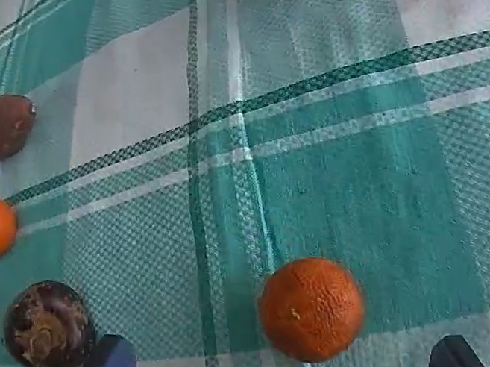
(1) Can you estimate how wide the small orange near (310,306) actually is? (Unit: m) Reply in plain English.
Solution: Somewhere near 0.031 meters.
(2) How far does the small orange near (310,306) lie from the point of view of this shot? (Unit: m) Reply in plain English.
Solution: It's 0.131 meters away.
